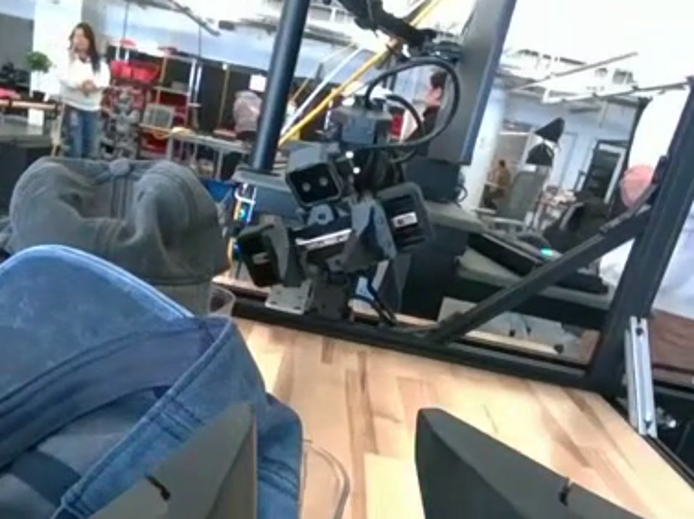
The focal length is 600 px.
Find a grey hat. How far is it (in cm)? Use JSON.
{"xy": [127, 210], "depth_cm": 47.3}
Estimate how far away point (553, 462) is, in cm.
54.9
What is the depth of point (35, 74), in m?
4.253
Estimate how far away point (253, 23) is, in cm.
421.1
